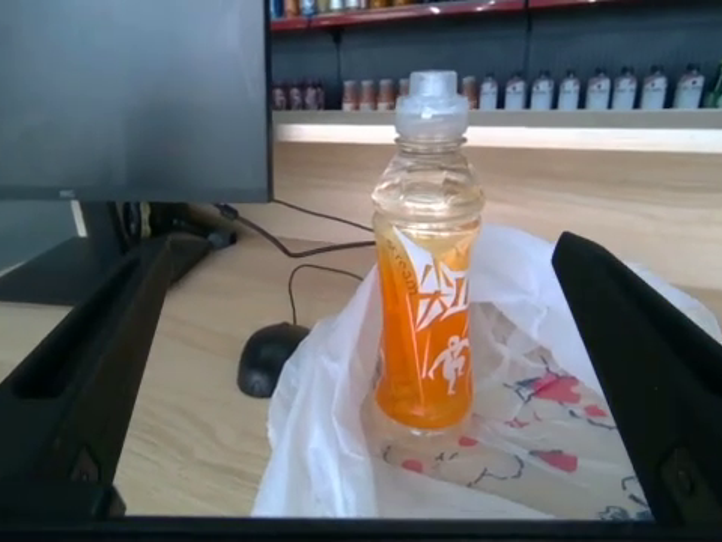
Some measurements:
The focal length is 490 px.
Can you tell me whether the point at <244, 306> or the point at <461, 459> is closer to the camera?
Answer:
The point at <461, 459>.
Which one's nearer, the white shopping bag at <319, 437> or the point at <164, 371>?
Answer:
The white shopping bag at <319, 437>.
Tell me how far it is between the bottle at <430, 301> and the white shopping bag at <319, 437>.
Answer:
99 mm.
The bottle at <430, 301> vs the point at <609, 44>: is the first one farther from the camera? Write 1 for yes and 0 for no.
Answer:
0
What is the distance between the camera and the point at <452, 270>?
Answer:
280 mm.
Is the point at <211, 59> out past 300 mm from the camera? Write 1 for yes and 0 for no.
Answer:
1
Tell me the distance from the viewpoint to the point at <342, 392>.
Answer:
289 mm.
